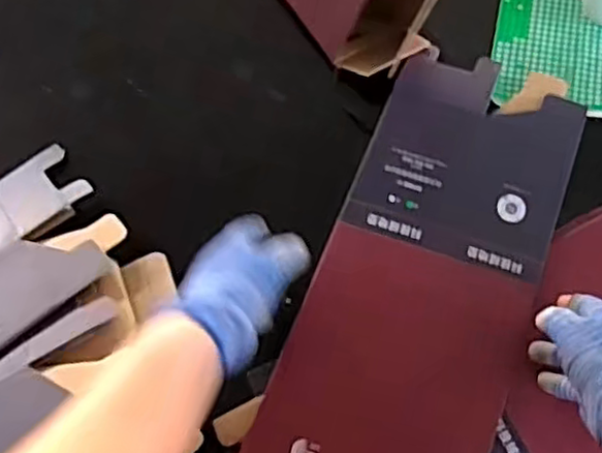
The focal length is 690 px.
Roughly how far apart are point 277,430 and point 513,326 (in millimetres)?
218

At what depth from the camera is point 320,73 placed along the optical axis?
739 millimetres

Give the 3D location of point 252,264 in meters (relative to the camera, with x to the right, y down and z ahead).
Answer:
(-0.032, 0.027, 0.530)

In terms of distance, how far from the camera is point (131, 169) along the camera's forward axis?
2.351 feet

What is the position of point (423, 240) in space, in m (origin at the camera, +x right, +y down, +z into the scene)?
(0.115, 0.013, 0.637)

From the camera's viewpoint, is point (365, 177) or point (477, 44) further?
point (477, 44)

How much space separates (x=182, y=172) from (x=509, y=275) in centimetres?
32.7

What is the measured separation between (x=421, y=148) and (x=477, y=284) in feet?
0.476

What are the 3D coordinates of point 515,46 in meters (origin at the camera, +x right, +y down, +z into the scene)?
(0.231, -0.195, 0.713)

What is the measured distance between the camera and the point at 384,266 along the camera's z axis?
0.633m

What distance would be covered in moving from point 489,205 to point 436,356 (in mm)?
150

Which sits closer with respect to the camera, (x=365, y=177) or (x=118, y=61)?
(x=365, y=177)

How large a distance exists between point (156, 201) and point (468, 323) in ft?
1.019

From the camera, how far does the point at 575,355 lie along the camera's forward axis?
474 mm

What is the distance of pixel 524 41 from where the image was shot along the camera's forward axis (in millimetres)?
713

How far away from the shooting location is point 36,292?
2.141 feet

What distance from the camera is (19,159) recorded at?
30.46 inches

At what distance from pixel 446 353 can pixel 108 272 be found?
30.1 cm

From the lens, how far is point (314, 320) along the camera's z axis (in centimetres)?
62.6

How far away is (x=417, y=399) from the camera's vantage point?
0.598 meters
